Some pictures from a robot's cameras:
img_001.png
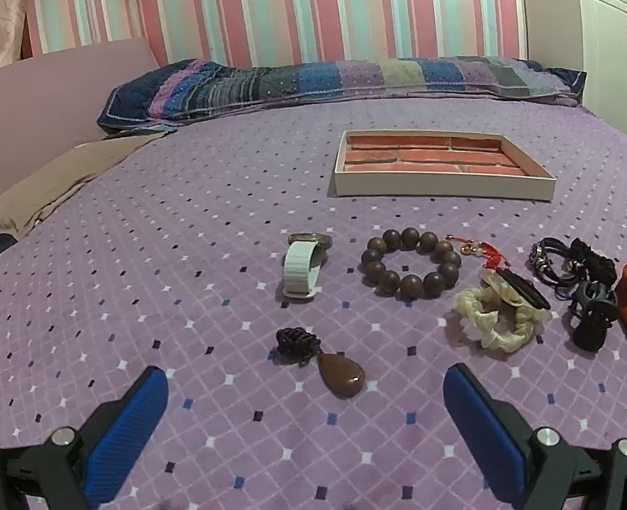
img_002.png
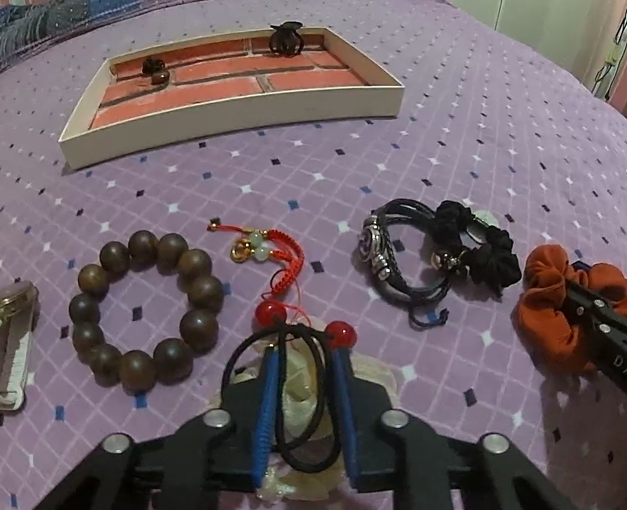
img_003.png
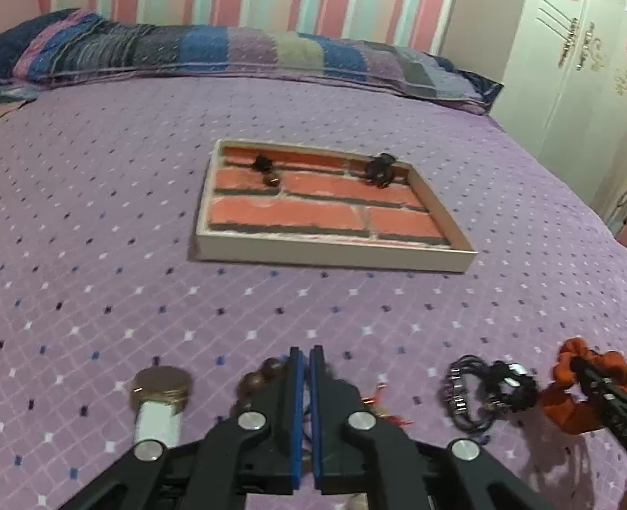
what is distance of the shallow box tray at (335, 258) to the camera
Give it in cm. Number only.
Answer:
35.5
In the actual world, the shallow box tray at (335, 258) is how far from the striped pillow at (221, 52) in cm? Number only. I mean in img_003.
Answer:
94.4
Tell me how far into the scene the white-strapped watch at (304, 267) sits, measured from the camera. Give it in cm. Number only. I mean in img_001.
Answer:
27.4
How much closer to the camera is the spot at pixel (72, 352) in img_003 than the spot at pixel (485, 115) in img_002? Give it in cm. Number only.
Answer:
12.4
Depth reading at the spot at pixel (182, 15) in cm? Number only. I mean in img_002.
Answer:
64.4
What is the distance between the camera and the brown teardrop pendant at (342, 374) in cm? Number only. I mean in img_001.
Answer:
21.7
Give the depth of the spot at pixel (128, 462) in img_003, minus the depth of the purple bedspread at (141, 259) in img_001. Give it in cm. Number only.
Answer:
-32.5
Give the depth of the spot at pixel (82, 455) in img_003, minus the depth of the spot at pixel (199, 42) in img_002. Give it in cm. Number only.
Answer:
-22.8
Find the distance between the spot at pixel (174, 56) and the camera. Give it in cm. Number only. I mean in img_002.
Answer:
39.0
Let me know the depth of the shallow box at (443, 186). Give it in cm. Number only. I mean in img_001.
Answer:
42.5
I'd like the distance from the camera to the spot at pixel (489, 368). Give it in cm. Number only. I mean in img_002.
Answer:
15.6
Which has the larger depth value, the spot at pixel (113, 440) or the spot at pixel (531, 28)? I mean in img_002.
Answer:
spot at pixel (531, 28)
